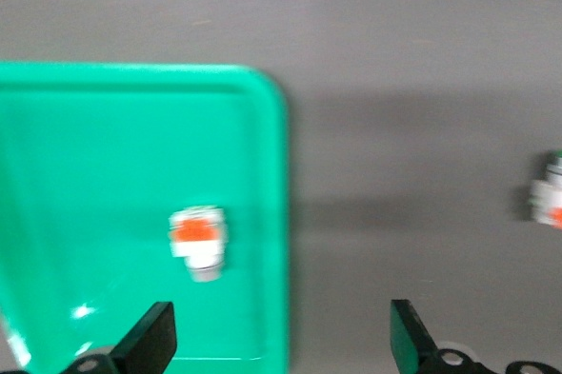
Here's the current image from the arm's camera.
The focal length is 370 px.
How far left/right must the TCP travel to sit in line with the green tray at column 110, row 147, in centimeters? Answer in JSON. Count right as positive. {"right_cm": -15.7}
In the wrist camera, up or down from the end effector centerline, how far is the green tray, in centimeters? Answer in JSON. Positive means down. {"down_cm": -8.1}
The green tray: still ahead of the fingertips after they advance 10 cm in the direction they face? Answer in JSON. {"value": true}
